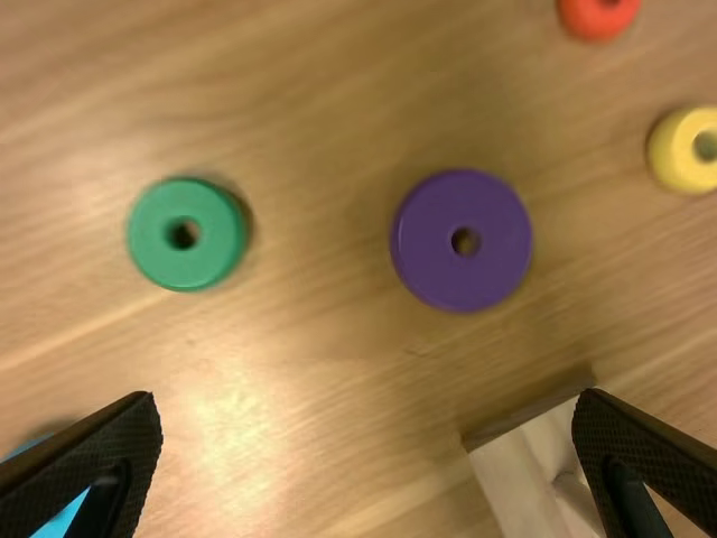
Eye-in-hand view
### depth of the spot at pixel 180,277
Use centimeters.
about 21.8 cm

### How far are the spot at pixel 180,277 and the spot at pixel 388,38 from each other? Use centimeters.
about 17.2 cm

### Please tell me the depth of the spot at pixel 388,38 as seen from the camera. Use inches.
about 9.7 in

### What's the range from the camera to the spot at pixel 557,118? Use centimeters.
about 25.6 cm

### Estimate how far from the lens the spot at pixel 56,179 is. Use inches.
about 9.0 in

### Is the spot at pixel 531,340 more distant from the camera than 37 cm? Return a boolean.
false

